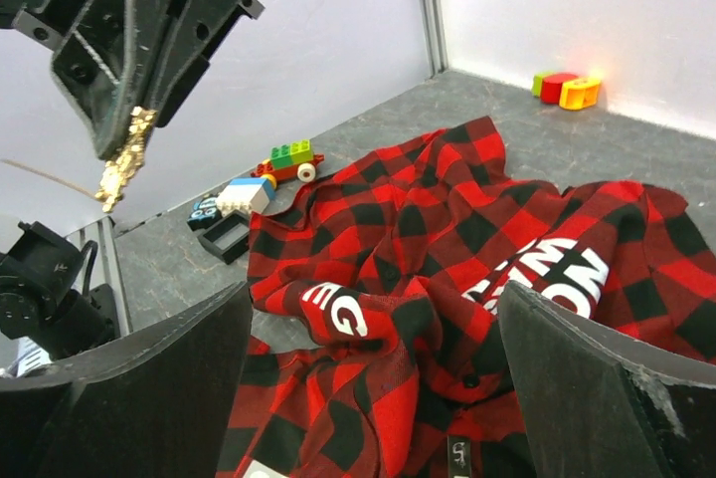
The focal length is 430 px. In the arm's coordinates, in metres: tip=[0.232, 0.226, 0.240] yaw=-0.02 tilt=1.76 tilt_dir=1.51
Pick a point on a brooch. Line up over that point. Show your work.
Brooch: at (121, 154)
Going straight down, the gripper lands: below the image
Offset right in the image: about -0.096 m
Offset up in the image: about 0.052 m
Image right, in the arm's axes = (cos(yaw), sin(yaw)) = (cos(-0.02), sin(-0.02)) = (1.000, -0.020)
Image up, in the arm's axes = (-sin(yaw), cos(yaw)) = (0.020, 1.000)
Move = offset right * image right + offset up * image up = -0.096 * (1.000, -0.020) + 0.052 * (0.020, 1.000) = (-0.095, 0.054) m
New position = tip + move = (0.232, 0.226) + (-0.095, 0.054) = (0.137, 0.280) m
Distance to move = sqrt((-0.095)^2 + 0.054^2) = 0.109 m
Lined up to begin with (within 0.02 m)? 0.109 >= 0.02, so no
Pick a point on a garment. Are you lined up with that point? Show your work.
Garment: at (516, 229)
Going straight down, the gripper lands: below the image
Offset right in the image: about 0.104 m
Offset up in the image: about 0.243 m
Image right, in the arm's axes = (cos(yaw), sin(yaw)) = (cos(-0.02), sin(-0.02)) = (1.000, -0.020)
Image up, in the arm's axes = (-sin(yaw), cos(yaw)) = (0.020, 1.000)
Move = offset right * image right + offset up * image up = 0.104 * (1.000, -0.020) + 0.243 * (0.020, 1.000) = (0.109, 0.241) m
New position = tip + move = (0.232, 0.226) + (0.109, 0.241) = (0.341, 0.467) m
Distance to move = sqrt(0.109^2 + 0.241^2) = 0.265 m
Lined up (within 0.02 m)? 0.265 >= 0.02, so no
